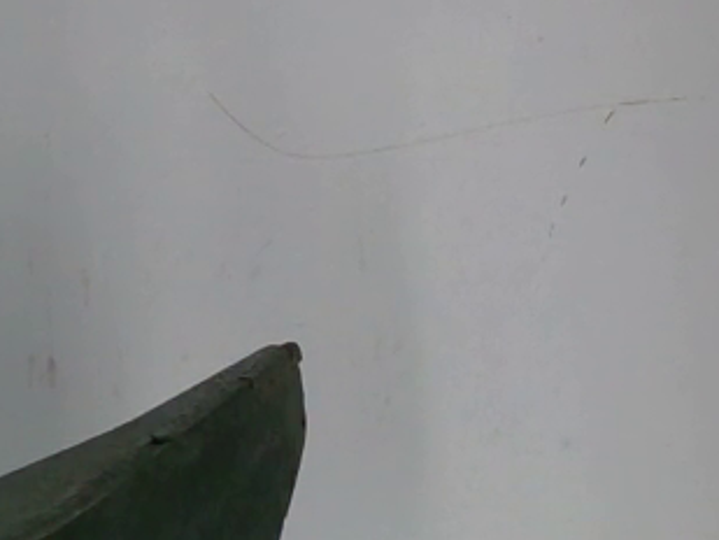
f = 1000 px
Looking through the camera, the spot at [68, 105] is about 37.8 centimetres away.
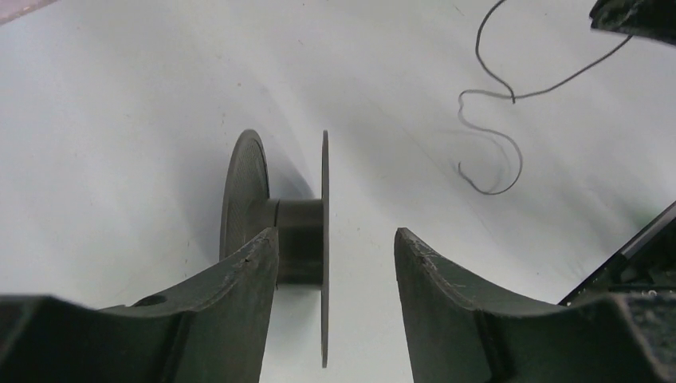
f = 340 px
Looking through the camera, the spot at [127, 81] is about 44.6 centimetres away.
